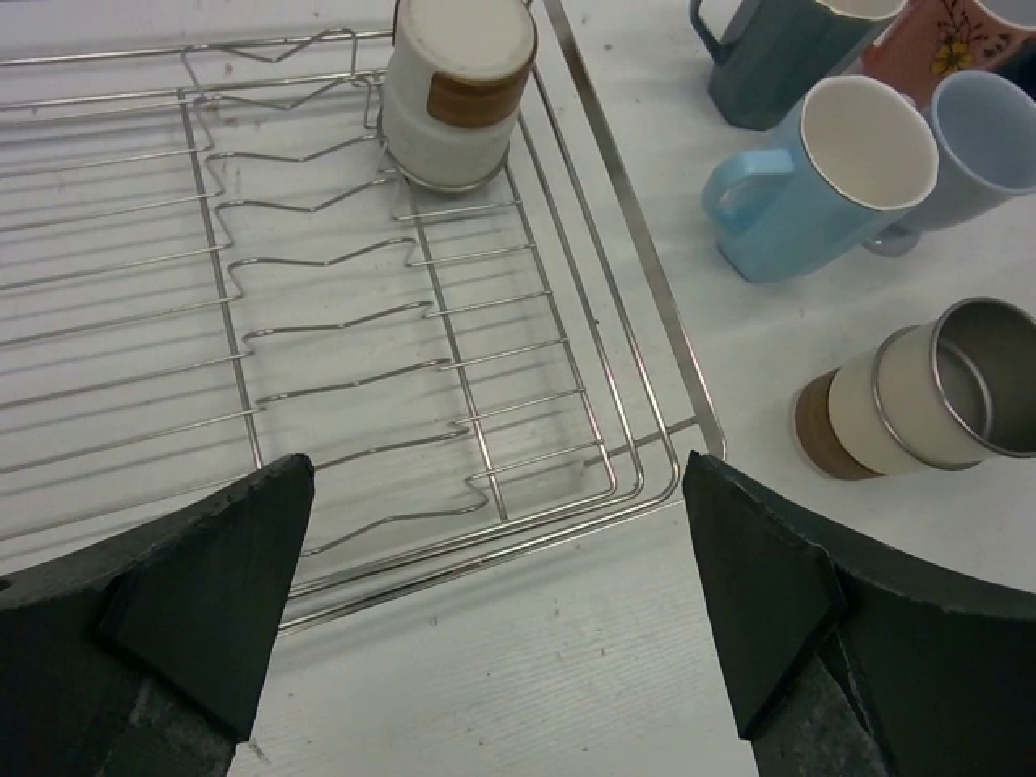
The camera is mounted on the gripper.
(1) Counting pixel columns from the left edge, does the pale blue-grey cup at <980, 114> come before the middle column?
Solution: no
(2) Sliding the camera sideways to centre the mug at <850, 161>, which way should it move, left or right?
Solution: right
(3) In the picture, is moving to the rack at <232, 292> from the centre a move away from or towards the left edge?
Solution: towards
